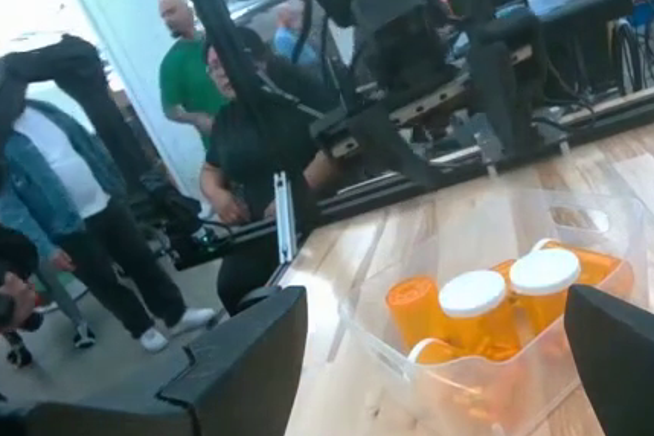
To pick up the white cap at 474,291, how wide is it across? Tell me briefly.
4.2 cm or so.
